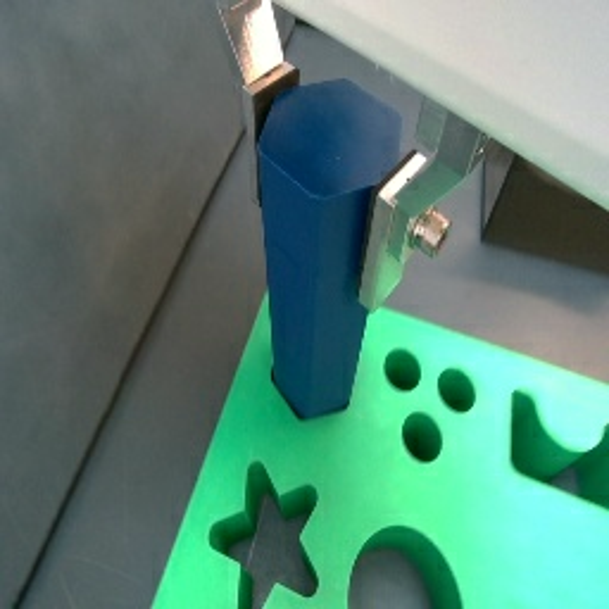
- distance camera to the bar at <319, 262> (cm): 12.8
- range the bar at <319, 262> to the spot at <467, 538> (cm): 13.2
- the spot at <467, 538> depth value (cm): 18.0
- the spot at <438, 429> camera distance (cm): 20.6
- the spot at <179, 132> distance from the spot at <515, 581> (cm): 34.3
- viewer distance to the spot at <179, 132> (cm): 33.8
